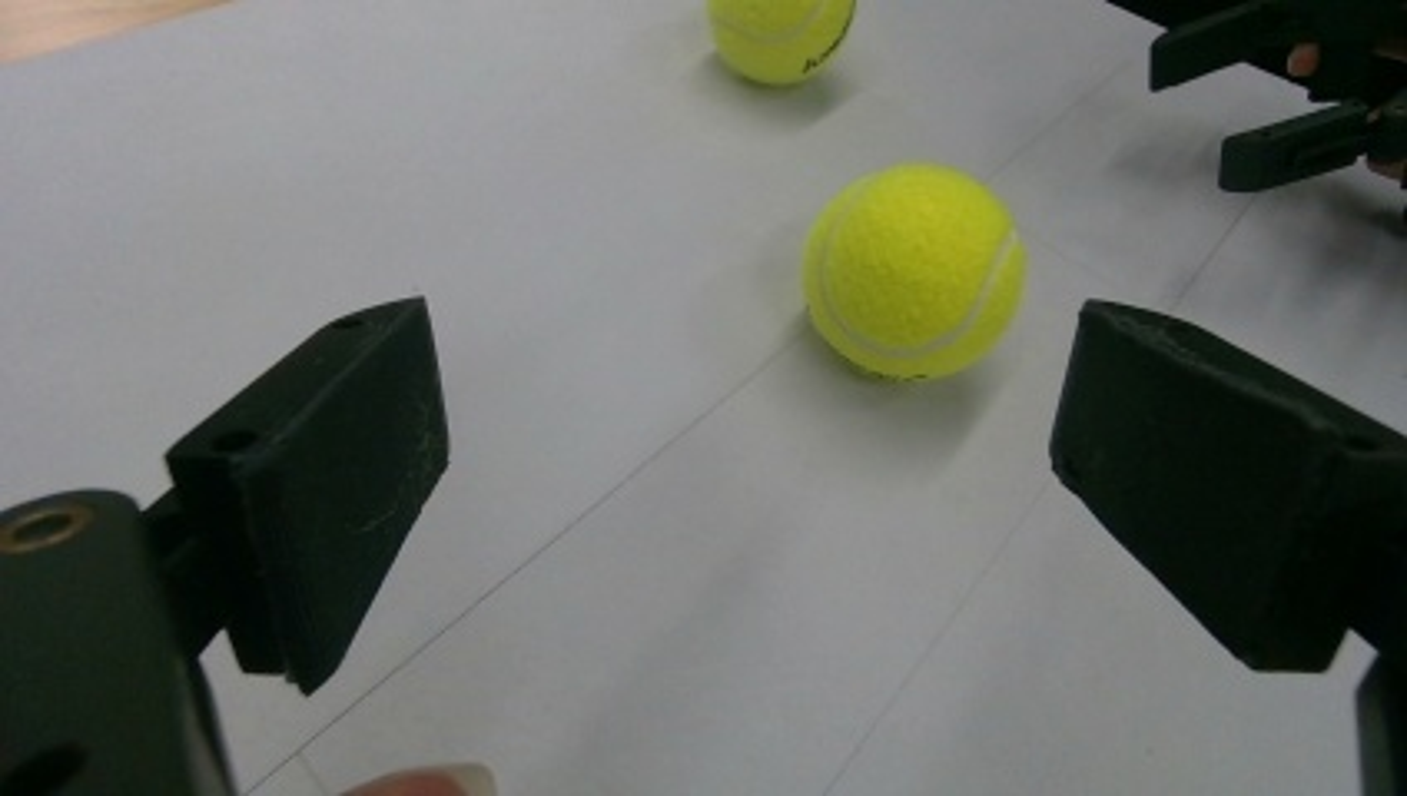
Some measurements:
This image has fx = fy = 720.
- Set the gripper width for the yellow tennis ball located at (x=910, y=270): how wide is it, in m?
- About 0.062 metres.
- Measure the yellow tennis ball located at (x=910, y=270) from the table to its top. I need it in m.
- About 0.063 metres.
